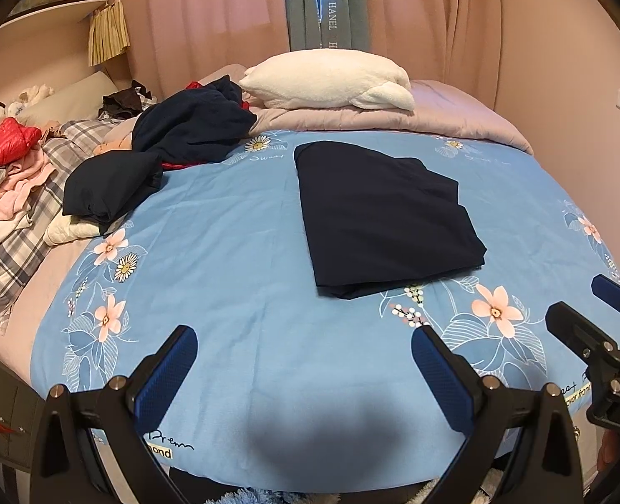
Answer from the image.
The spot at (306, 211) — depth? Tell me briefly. About 42.4 cm.
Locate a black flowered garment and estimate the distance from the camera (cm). I don't see any black flowered garment in this image.
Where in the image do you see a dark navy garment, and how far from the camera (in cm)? (384, 220), 37.7 cm
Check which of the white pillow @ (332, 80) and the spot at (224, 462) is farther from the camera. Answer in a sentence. The white pillow @ (332, 80), it's more distant.
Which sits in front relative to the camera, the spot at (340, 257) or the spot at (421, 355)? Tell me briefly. Should be the spot at (421, 355).
